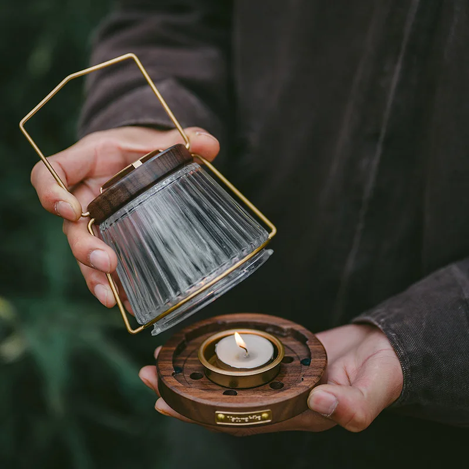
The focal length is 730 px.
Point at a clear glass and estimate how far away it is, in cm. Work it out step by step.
Location: (181, 245)
Edge pixels: (123, 288), (236, 203)
Size in pixels = sqrt((236 - 123)^2 + (288 - 203)^2) = 141 px
Real size: about 8.8 cm
Distance = focal length * real size / size in pixels = 730 * 8.8 / 141 = 45.6 cm
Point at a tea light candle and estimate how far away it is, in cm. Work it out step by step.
Location: (244, 350)
Edge pixels: (215, 350), (273, 351)
Size in pixels = sqrt((273 - 215)^2 + (351 - 350)^2) = 58 px
Real size: about 3.8 cm
Distance = focal length * real size / size in pixels = 730 * 3.8 / 58 = 47.8 cm
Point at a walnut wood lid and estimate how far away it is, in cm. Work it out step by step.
Location: (137, 180)
Edge pixels: (89, 211), (185, 147)
Size in pixels = sqrt((185 - 89)^2 + (211 - 147)^2) = 115 px
Real size: about 7.0 cm
Distance = focal length * real size / size in pixels = 730 * 7.0 / 115 = 44.4 cm
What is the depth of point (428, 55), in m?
0.522
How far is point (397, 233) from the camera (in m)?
0.570
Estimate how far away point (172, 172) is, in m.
0.449
